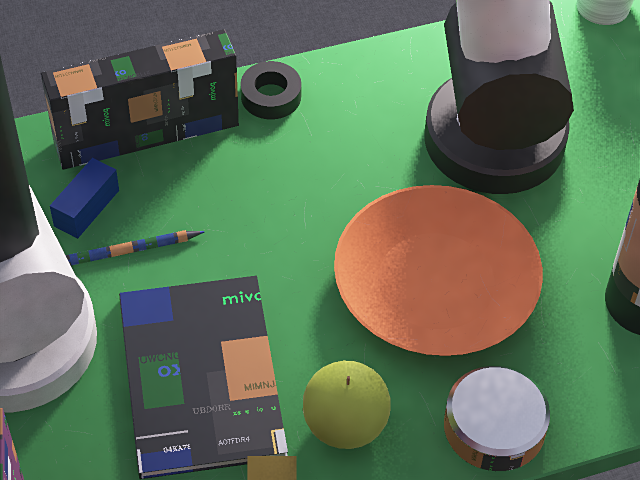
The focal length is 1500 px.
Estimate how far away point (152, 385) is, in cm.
126.4
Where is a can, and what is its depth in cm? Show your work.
Location: (496, 418)
Opposite edges: (446, 404), (546, 432)
Size in pixels = √((546 − 446)² + (432 − 404)²) = 104 px
Physical size ≈ 8.4 cm
Distance from the camera = focal length × physical size ÷ size in pixels = 1500 × 8.4 ÷ 104 = 121.2 cm
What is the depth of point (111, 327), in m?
1.311
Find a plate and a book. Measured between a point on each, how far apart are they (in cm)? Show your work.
Plate: pixel (438, 270), depth ≈ 134.9 cm
Book: pixel (200, 377), depth ≈ 127.0 cm
Offset across the image ≈ 22.5 cm
Depth offset = 134.9 − 127.0 = 7.9 cm
Distance = √(offset across the image² + depth offset²) = √(22.5² + 7.9²) = 23.8 cm
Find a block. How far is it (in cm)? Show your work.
Location: (84, 198)
Opposite edges: (58, 228), (111, 167)
Size in pixels = √((111 − 58)² + (228 − 167)²) = 81 px
Physical size ≈ 7.4 cm
Distance from the camera = focal length × physical size ÷ size in pixels = 1500 × 7.4 ÷ 81 = 137.0 cm
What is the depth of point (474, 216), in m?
1.372
